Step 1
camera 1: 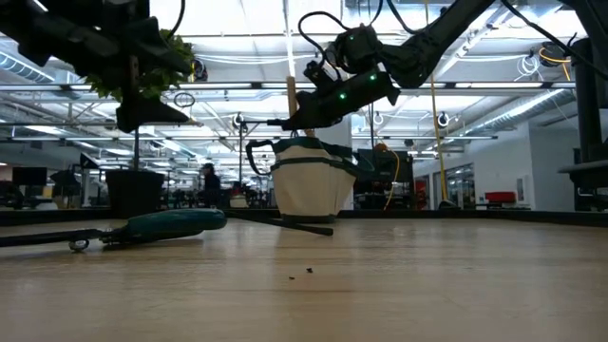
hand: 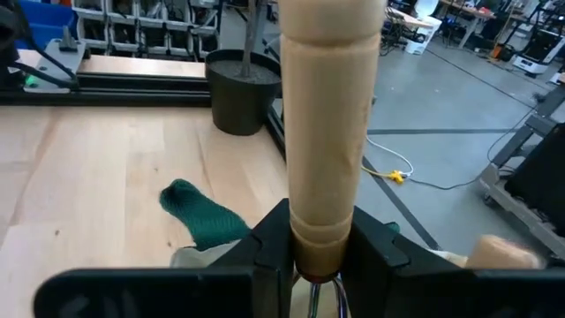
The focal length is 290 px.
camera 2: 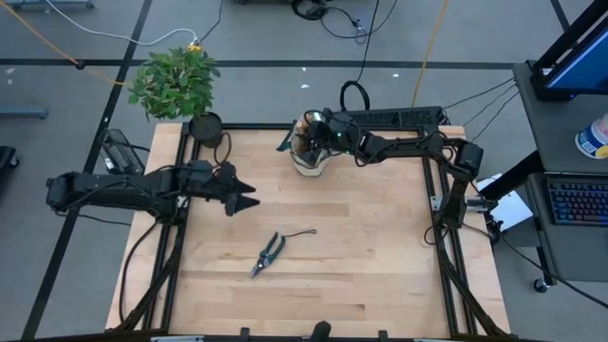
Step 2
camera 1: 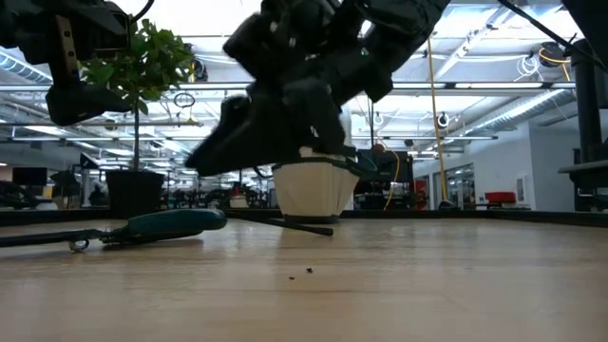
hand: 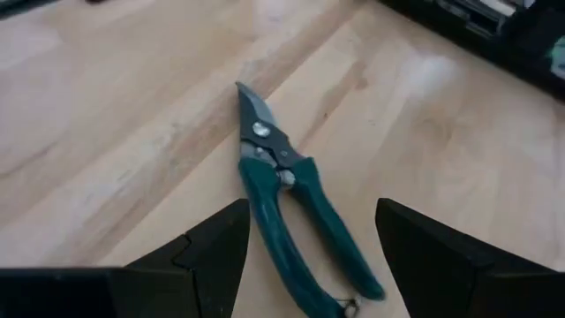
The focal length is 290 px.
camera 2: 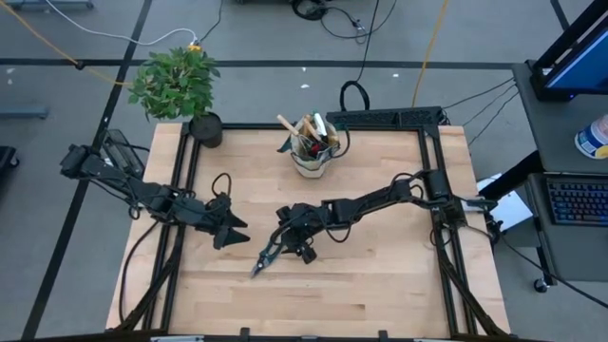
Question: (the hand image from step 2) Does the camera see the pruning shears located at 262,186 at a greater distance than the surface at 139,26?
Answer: no

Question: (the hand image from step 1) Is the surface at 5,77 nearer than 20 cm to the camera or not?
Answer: no

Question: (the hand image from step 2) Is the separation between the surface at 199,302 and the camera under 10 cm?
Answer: yes

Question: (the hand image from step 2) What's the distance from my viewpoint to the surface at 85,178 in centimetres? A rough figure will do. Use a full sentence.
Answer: From the lens, the surface at 85,178 is about 16 cm away.

